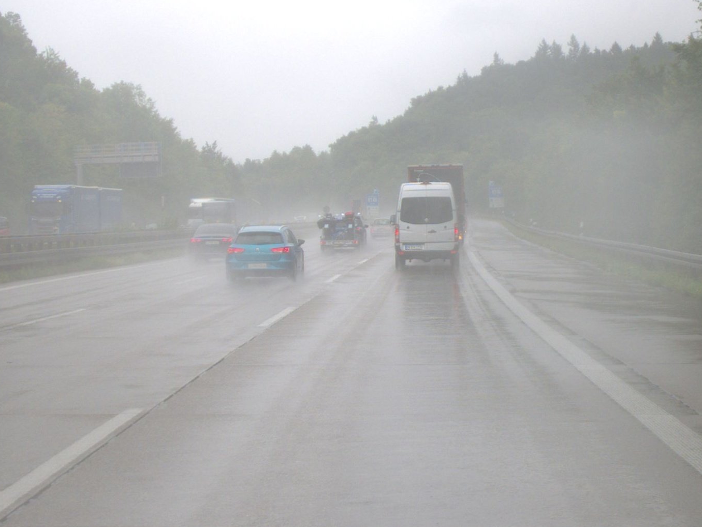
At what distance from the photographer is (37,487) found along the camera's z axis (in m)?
9.71

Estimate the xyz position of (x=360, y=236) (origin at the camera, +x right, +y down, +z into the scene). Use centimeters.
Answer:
(41, -121, 7971)

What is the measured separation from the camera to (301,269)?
42780mm

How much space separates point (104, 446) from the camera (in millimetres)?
11443

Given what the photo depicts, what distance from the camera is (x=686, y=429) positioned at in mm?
12406

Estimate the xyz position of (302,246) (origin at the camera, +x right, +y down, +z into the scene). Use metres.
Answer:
(-1.18, -0.41, 42.82)

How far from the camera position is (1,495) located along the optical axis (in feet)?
30.7

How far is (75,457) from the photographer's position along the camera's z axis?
1092 centimetres

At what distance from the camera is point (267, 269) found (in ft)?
140

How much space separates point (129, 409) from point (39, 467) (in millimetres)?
3261

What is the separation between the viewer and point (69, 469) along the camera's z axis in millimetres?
10494

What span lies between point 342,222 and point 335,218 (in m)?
0.38

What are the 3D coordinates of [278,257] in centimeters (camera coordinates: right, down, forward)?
(-173, -14, 4249)

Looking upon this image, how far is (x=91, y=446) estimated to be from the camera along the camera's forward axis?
37.1 ft
